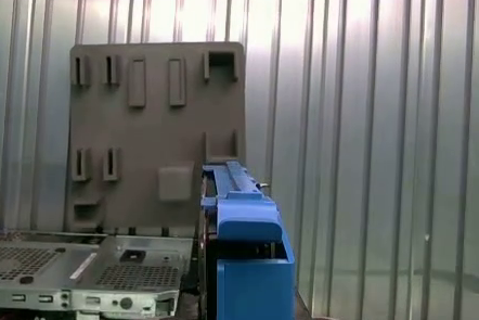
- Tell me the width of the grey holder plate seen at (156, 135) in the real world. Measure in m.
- Approx. 0.205 metres
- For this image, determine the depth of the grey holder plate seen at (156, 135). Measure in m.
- Approx. 0.508 metres
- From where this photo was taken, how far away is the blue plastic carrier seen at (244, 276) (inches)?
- Approx. 4.4 inches
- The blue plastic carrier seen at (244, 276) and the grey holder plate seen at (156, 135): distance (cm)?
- Approx. 40.5 centimetres
